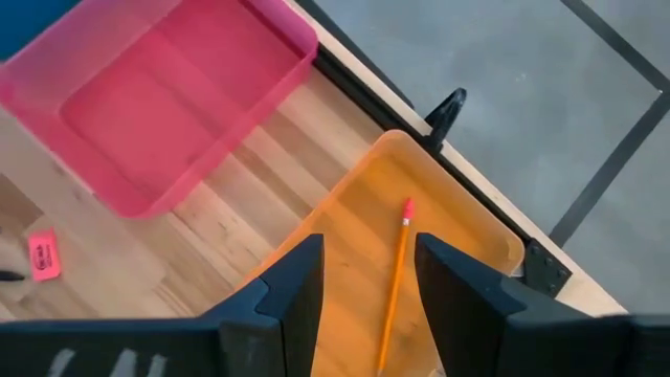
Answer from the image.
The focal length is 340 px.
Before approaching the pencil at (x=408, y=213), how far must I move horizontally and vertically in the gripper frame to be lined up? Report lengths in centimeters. 6.5 cm right and 10.5 cm down.
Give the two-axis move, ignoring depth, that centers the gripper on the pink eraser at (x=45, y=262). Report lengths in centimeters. 31.5 cm left and 13.6 cm down.
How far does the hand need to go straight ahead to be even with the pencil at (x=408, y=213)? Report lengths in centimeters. Approx. 25.6 cm.
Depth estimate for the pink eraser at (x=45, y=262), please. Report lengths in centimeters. Approx. 34.5 cm.
